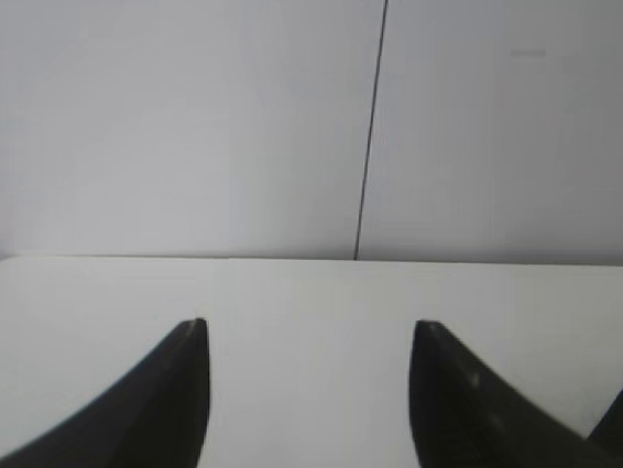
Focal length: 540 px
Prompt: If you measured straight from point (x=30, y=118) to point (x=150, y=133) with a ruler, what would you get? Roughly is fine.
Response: 4 inches

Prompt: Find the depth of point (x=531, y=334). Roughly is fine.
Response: 20 inches

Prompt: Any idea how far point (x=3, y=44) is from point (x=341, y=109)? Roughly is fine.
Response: 12 inches

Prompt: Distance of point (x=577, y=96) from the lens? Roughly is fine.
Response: 21 inches

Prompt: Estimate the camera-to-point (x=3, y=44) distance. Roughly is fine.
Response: 19 inches

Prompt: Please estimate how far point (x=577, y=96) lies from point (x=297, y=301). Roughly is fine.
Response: 13 inches

